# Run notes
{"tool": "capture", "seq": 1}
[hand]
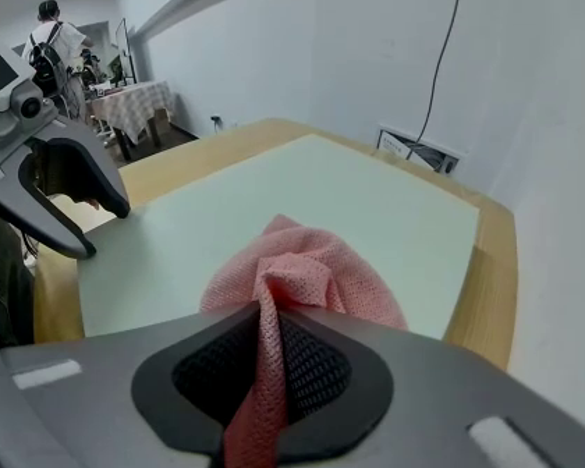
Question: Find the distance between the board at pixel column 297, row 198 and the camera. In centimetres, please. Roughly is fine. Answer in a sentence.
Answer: The distance between the camera and the board at pixel column 297, row 198 comes out to 19 centimeters.

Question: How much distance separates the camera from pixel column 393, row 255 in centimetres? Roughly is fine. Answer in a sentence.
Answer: The distance between the lens and pixel column 393, row 255 is 15 centimeters.

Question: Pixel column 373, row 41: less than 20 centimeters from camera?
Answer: no

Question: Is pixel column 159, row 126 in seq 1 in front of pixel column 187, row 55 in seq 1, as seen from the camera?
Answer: no

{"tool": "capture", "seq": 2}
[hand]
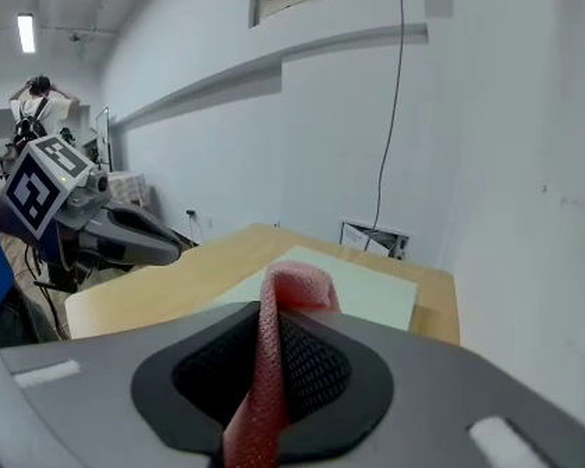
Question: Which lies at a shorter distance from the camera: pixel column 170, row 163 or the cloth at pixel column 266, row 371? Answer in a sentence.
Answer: Between pixel column 170, row 163 and the cloth at pixel column 266, row 371, the one closer to the camera is the cloth at pixel column 266, row 371.

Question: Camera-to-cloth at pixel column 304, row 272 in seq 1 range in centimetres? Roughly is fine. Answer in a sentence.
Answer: The distance between the lens and the cloth at pixel column 304, row 272 in seq 1 is 12 centimeters.

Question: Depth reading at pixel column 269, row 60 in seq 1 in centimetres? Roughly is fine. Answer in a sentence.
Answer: Measured from the camera, pixel column 269, row 60 in seq 1 is 90 centimeters away.

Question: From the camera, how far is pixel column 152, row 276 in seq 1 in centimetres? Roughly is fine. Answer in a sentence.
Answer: From the lens, pixel column 152, row 276 in seq 1 is about 12 centimeters away.

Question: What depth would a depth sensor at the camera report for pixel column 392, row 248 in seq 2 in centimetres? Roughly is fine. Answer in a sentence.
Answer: The distance between the camera and pixel column 392, row 248 in seq 2 comes out to 87 centimeters.

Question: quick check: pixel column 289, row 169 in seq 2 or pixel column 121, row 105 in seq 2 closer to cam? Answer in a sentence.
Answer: Measured from the camera, the closer of pixel column 289, row 169 in seq 2 and pixel column 121, row 105 in seq 2 is pixel column 289, row 169 in seq 2.

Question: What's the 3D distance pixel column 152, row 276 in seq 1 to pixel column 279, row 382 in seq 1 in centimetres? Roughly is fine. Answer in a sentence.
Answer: Going straight from pixel column 152, row 276 in seq 1 to pixel column 279, row 382 in seq 1 covers 10 centimeters.

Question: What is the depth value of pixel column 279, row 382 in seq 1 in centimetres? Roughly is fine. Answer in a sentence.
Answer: Relative to the camera, pixel column 279, row 382 in seq 1 sits at a depth of 10 centimeters.

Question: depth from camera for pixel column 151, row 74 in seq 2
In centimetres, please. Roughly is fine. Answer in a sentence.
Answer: The distance between the lens and pixel column 151, row 74 in seq 2 is 142 centimeters.

